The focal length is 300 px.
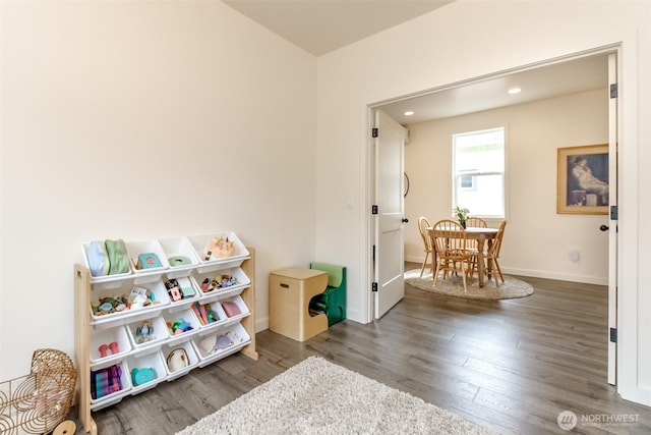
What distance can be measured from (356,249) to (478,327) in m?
1.29

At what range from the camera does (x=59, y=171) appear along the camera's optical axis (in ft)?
5.23

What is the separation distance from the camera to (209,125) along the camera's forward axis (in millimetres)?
2238

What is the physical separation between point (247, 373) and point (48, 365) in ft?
3.36

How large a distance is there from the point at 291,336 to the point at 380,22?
274 cm

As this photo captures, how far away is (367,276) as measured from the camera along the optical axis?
2.81m

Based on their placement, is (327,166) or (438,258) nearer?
(327,166)

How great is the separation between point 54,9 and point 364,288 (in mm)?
2784

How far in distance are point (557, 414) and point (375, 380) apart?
94 cm

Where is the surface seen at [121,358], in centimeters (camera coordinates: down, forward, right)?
(73, 157, -107)

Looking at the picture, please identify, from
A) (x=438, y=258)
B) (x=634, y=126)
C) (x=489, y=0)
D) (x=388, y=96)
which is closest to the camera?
(x=634, y=126)

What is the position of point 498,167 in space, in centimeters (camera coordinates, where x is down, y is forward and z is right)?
(-80, 479, 277)

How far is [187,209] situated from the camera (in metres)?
2.13

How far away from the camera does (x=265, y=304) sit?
2693 millimetres

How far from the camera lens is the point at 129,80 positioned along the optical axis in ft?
6.06

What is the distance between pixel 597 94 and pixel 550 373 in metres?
3.97

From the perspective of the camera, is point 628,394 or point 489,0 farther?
point 489,0

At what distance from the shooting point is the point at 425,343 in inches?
93.2

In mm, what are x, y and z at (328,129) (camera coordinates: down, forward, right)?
(-888, 3047, 26)

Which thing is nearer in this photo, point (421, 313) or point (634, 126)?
point (634, 126)

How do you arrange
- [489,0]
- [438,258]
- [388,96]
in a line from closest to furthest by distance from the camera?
1. [489,0]
2. [388,96]
3. [438,258]

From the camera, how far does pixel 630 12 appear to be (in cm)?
165

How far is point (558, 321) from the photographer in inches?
110
